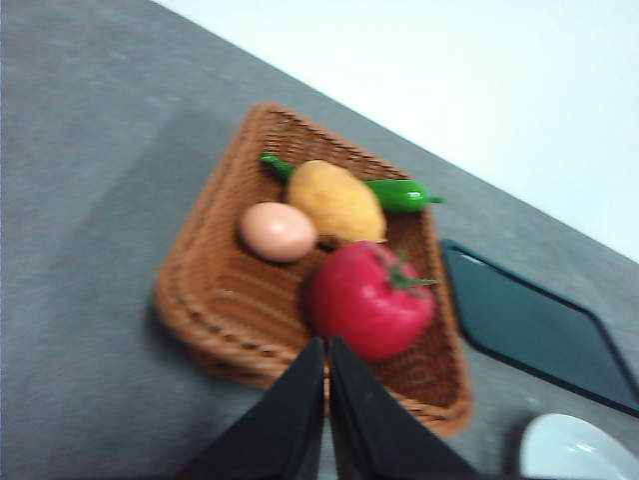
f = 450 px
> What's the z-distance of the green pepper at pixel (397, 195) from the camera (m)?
Maybe 0.423 m.
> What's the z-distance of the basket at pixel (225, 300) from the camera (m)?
Maybe 0.304 m.
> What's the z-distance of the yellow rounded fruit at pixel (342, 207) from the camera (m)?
Maybe 0.364 m.
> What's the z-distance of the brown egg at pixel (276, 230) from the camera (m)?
Maybe 0.330 m.
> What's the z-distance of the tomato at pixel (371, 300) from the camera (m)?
Maybe 0.275 m.
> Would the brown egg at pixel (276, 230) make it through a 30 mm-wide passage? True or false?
false
